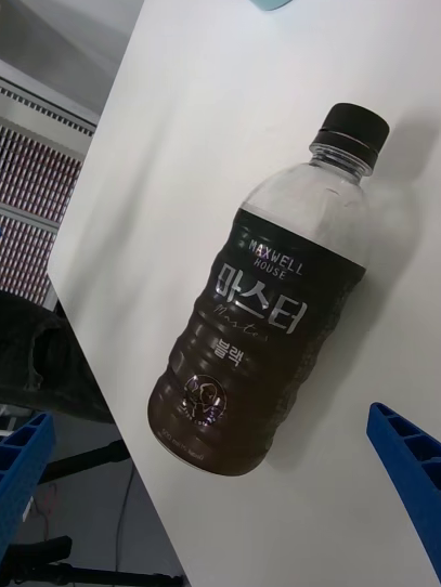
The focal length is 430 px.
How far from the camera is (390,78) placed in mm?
245

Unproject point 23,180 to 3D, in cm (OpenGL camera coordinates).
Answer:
(-143.4, 82.4, -305.5)

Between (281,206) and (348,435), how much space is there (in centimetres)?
11.3

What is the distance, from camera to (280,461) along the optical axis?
23.2 centimetres

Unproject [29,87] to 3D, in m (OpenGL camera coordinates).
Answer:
(-1.237, 1.341, -2.726)

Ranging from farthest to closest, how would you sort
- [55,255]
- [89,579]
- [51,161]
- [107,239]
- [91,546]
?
1. [51,161]
2. [91,546]
3. [89,579]
4. [55,255]
5. [107,239]

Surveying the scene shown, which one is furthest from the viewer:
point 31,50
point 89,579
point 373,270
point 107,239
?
point 31,50

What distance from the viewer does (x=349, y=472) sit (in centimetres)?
19.7

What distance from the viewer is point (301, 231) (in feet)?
0.610

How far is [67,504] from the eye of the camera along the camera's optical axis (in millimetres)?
2476

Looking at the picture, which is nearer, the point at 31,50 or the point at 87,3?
the point at 87,3

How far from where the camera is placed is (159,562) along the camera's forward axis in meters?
1.634

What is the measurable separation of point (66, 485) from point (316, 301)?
2841mm

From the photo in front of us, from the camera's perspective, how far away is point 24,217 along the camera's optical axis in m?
3.138

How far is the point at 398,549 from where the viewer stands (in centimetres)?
17.0

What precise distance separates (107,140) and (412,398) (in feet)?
2.288

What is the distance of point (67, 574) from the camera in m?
1.196

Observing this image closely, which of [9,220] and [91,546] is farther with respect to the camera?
[9,220]

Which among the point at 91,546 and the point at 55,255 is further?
the point at 91,546

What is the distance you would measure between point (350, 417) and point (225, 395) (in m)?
0.062

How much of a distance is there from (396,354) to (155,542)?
182.2cm

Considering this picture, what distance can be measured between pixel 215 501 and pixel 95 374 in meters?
0.262

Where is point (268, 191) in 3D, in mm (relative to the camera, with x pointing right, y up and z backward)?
(22, 47, -199)
